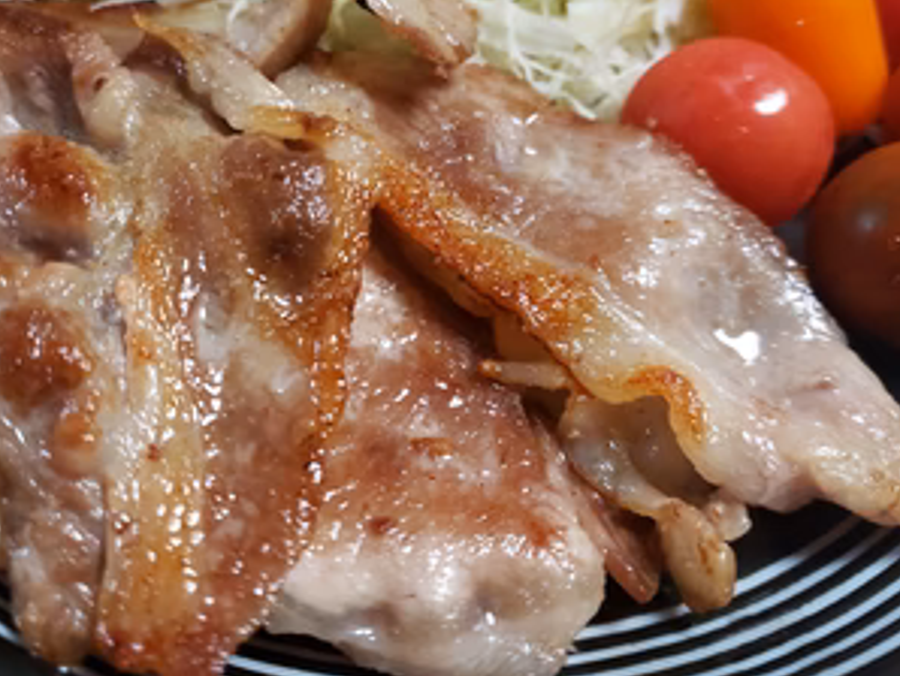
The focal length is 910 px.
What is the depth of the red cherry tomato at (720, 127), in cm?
14.0
